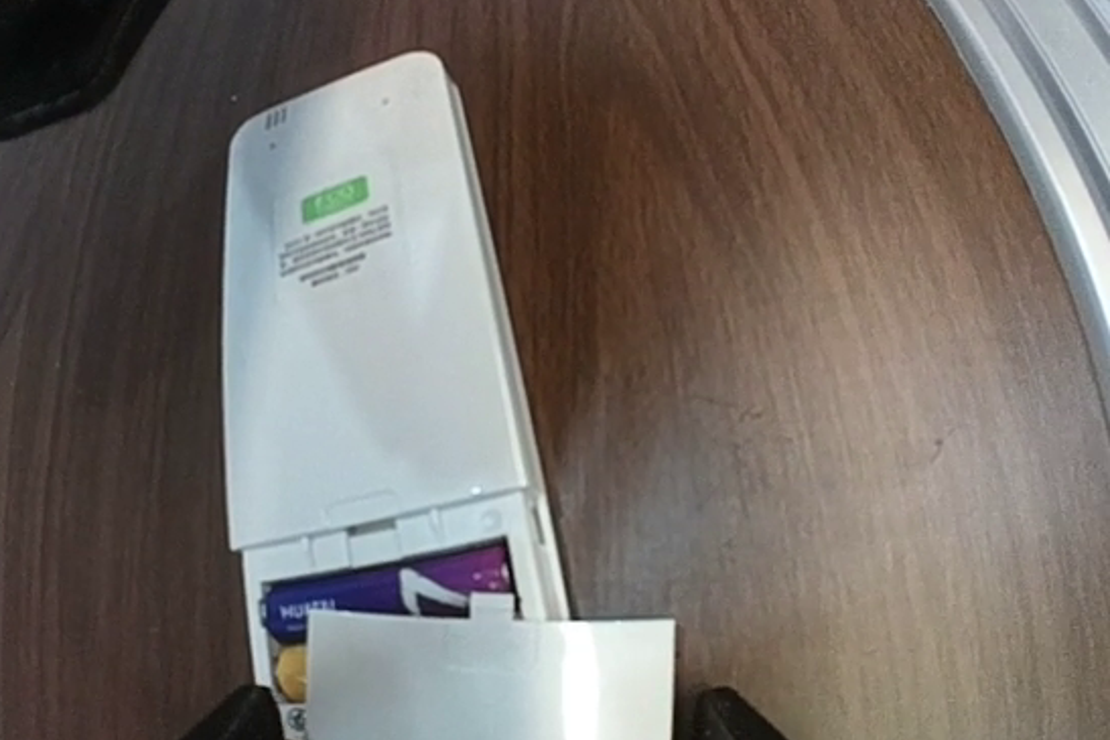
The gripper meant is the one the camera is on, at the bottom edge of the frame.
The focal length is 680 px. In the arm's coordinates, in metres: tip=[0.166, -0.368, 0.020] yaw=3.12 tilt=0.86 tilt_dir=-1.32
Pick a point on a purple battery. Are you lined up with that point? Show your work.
Purple battery: pixel (427, 586)
Going straight down, the gripper lands at: (485, 726)
Offset right in the picture ≈ -0.008 m
Offset up in the picture ≈ 0.021 m
Picture right, in the arm's axes = (cos(yaw), sin(yaw)) = (cos(3.12), sin(3.12)) = (-1.000, 0.022)
Picture up, in the arm's axes = (-sin(yaw), cos(yaw)) = (-0.022, -1.000)
Move = offset right × picture right + offset up × picture up = -0.008 × (-1.000, 0.022) + 0.021 × (-0.022, -1.000) = (0.008, -0.021) m
Target = tip + move = (0.166, -0.368) + (0.008, -0.021) = (0.174, -0.389) m
Distance to move = √(0.008² + (-0.021)²) = 0.022 m
Lined up (within 0.02 m)? 0.022 ≥ 0.02, so no
